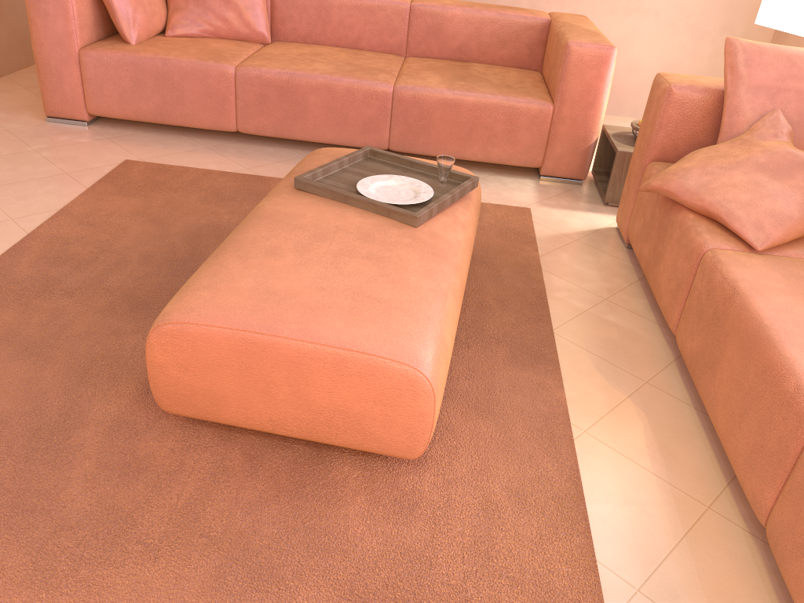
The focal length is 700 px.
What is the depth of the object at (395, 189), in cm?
216.0
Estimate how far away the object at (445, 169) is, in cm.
225.0
